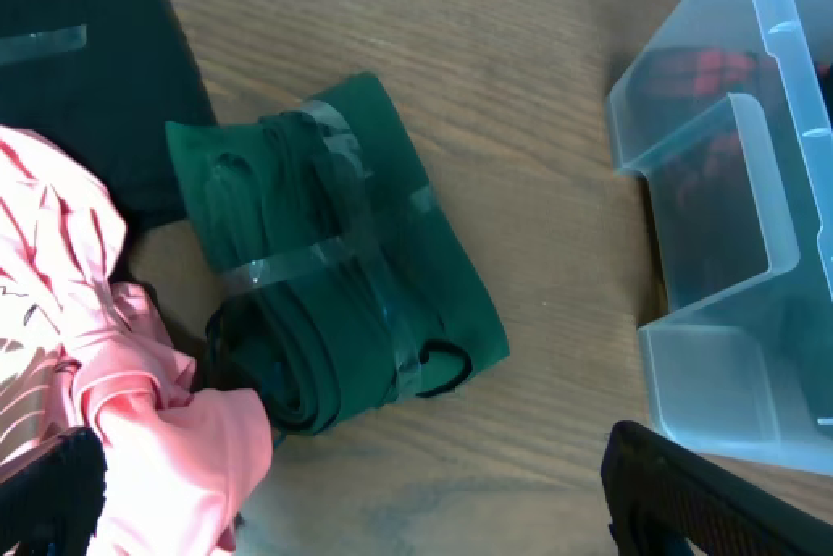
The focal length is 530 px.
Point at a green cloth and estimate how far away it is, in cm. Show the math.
Location: (272, 189)
Edges: (296, 112), (371, 407)
Apparent span = √((371 - 296)² + (407 - 112)²) = 304 px
Actual span ≈ 14.5 cm
Distance from the camera = focal length × actual span / apparent span = 530 × 14.5 / 304 = 25.3 cm
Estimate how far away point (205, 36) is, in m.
0.327
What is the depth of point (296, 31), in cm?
33.8
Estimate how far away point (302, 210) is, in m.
0.249
